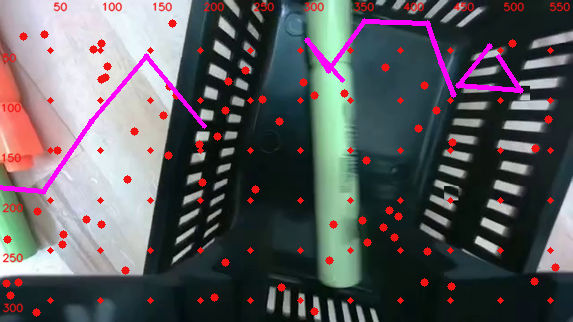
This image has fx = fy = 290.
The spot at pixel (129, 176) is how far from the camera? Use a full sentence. Relative to the camera, the spot at pixel (129, 176) sits at a depth of 13.8 centimeters.
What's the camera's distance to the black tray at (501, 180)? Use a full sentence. The black tray at (501, 180) has a depth from the camera of 10.0 centimeters.
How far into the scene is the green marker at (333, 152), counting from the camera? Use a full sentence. The depth of the green marker at (333, 152) is 12.4 centimeters.
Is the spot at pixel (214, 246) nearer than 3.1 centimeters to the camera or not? No
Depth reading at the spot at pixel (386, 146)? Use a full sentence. The estimated depth of the spot at pixel (386, 146) from the camera is 13.3 centimeters.
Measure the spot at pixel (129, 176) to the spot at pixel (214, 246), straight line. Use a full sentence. The vector from the spot at pixel (129, 176) to the spot at pixel (214, 246) has a length of 8.9 centimeters.
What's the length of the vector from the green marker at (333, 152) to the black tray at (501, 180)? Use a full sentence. The actual distance between the green marker at (333, 152) and the black tray at (501, 180) is close to 6.1 centimeters.
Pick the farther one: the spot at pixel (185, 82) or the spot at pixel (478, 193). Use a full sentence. From the camera's viewpoint, the farther of the spot at pixel (185, 82) and the spot at pixel (478, 193) is the spot at pixel (478, 193).
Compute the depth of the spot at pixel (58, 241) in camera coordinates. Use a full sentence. The spot at pixel (58, 241) sits 14.2 centimeters from the camera.
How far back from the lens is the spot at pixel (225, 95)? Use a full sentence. The spot at pixel (225, 95) has a depth from the camera of 10.3 centimeters.
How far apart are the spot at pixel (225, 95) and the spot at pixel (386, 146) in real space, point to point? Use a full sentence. The distance separating the spot at pixel (225, 95) and the spot at pixel (386, 146) is roughly 7.5 centimeters.
